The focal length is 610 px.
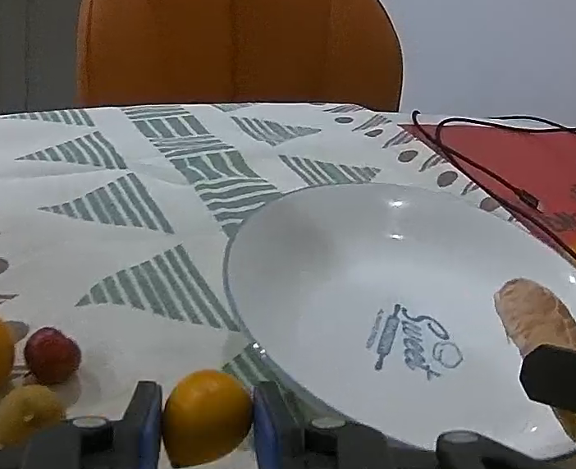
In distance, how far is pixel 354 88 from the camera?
0.87m

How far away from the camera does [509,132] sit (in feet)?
2.21

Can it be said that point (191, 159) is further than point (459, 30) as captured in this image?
No

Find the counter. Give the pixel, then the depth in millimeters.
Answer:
(54, 213), 342 millimeters

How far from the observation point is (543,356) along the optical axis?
0.601 feet

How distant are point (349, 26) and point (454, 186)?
0.47 meters

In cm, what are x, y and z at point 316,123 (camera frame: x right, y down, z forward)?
(2.7, -10.1, 55.5)

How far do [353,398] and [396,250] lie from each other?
0.12 meters

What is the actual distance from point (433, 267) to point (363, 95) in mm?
558

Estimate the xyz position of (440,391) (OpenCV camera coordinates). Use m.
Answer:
(0.074, 0.074, 0.280)

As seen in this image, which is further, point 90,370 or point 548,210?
point 548,210

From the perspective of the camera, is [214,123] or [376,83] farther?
[376,83]

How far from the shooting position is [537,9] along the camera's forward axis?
97.6 centimetres

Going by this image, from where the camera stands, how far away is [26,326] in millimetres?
264

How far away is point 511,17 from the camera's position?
1.03 m

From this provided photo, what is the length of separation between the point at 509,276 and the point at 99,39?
50.6cm

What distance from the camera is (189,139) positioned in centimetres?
47.6

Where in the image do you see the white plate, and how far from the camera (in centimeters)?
[325, 262], 33.7 centimeters

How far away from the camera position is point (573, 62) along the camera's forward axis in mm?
931
